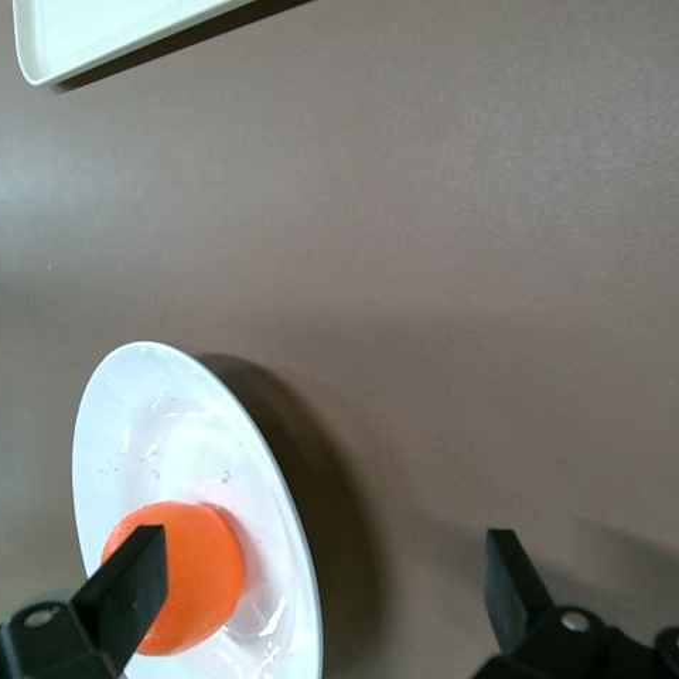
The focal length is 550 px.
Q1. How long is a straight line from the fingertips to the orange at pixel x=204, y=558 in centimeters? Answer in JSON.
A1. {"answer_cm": 13.1}

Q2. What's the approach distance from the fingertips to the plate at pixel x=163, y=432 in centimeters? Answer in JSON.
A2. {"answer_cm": 15.4}

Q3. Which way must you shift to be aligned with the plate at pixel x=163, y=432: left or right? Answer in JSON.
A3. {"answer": "left"}

